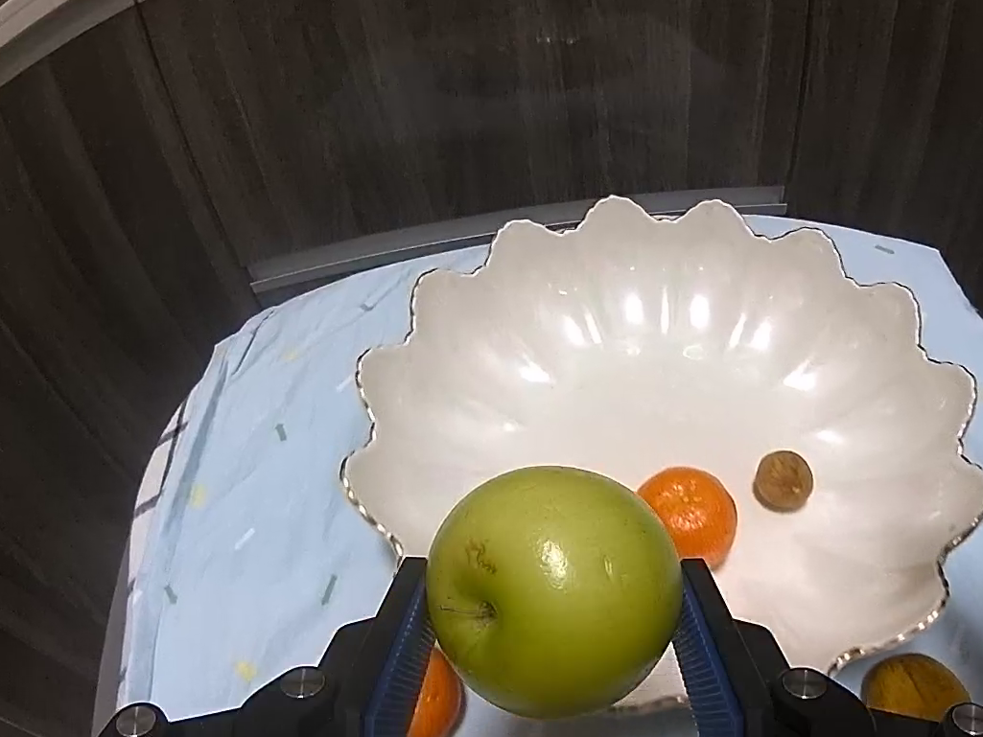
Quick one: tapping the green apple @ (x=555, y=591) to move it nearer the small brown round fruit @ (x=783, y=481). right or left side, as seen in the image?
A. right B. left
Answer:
B
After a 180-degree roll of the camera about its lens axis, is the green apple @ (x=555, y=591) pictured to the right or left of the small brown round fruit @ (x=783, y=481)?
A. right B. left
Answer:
A
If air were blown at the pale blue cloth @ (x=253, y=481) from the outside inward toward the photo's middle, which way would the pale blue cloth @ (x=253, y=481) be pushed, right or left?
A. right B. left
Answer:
A
